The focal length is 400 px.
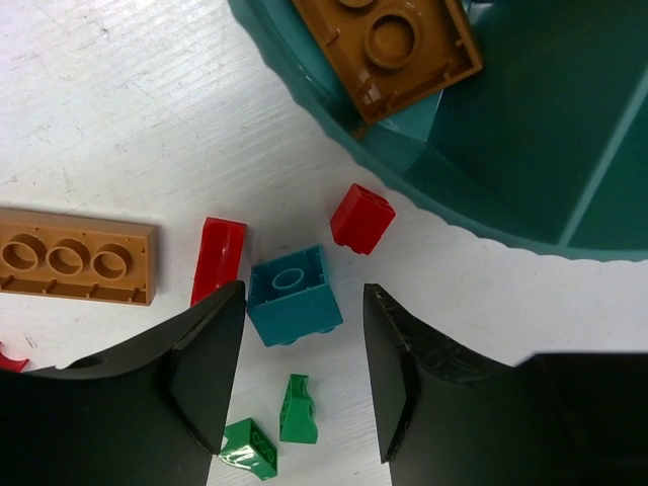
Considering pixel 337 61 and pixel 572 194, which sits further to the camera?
pixel 337 61

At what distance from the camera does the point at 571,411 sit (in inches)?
1.28

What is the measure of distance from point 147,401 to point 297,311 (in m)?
0.08

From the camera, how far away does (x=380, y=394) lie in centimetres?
10.6

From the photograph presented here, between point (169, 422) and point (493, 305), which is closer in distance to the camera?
point (169, 422)

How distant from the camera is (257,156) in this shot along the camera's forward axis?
0.15 meters

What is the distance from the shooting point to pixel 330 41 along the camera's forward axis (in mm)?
97

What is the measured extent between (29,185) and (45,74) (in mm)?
42

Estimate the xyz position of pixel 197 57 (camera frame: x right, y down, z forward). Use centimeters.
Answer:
(-4.0, -6.3, 13.2)

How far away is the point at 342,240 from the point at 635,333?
0.570 ft

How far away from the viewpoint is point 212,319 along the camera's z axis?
10.5 cm

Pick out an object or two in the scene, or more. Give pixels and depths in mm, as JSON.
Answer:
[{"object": "bowl", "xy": [476, 217], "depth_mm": 63}]

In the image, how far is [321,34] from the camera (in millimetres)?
97

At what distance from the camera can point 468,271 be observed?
180mm

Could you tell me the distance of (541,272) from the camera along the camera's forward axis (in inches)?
7.21

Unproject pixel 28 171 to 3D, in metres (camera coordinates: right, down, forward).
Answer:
(-0.106, -0.028, 0.145)

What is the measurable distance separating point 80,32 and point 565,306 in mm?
232
